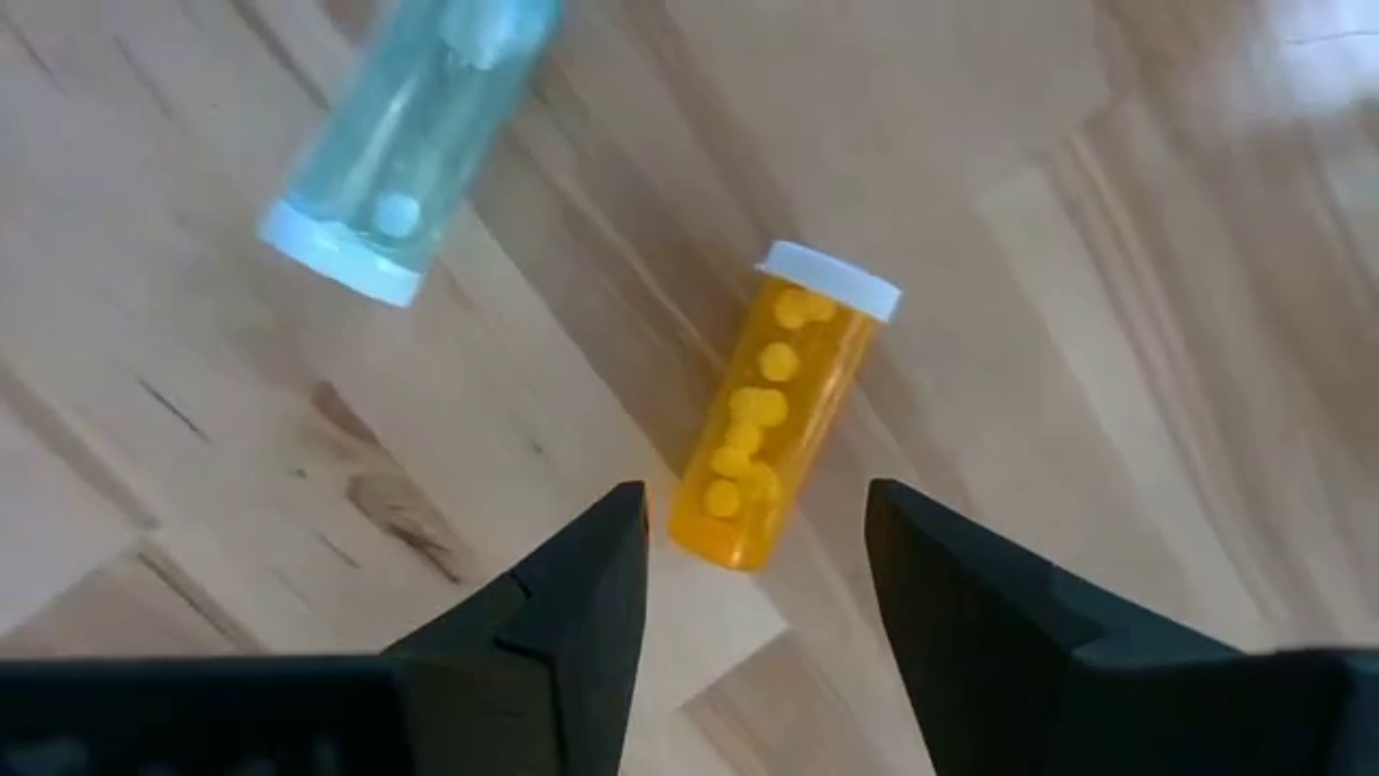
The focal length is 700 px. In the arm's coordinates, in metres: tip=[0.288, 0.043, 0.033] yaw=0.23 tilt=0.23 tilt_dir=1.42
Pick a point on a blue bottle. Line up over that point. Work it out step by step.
Blue bottle: at (423, 130)
Where the gripper would land: (749, 469)
Gap right in the image ≈ -0.057 m
Gap up in the image ≈ 0.061 m
Image right, in the arm's axes = (cos(yaw), sin(yaw)) = (cos(0.23), sin(0.23)) = (0.974, 0.228)
Image up, in the arm's axes = (-sin(yaw), cos(yaw)) = (-0.228, 0.974)
Move = gap right × image right + gap up × image up = -0.057 × (0.974, 0.228) + 0.061 × (-0.228, 0.974) = (-0.069, 0.046) m
Goal = tip + move = (0.288, 0.043) + (-0.069, 0.046) = (0.219, 0.089) m
Length of the move = √((-0.069)² + 0.046²) = 0.083 m
Lined up to begin with (within 0.02 m)? 0.083 ≥ 0.02, so no
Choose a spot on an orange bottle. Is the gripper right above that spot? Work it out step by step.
Orange bottle: at (770, 406)
Where the gripper would land: (749, 469)
Gap right in the image ≈ 0.004 m
Gap up in the image ≈ 0.011 m
Image right, in the arm's axes = (cos(yaw), sin(yaw)) = (cos(0.23), sin(0.23)) = (0.974, 0.228)
Image up, in the arm's axes = (-sin(yaw), cos(yaw)) = (-0.228, 0.974)
Move = gap right × image right + gap up × image up = 0.004 × (0.974, 0.228) + 0.011 × (-0.228, 0.974) = (0.001, 0.012) m
Goal = tip + move = (0.288, 0.043) + (0.001, 0.012) = (0.289, 0.055) m
Length of the move = √(0.001² + 0.012²) = 0.012 m
Lined up (within 0.02 m)? 0.012 < 0.02, so yes
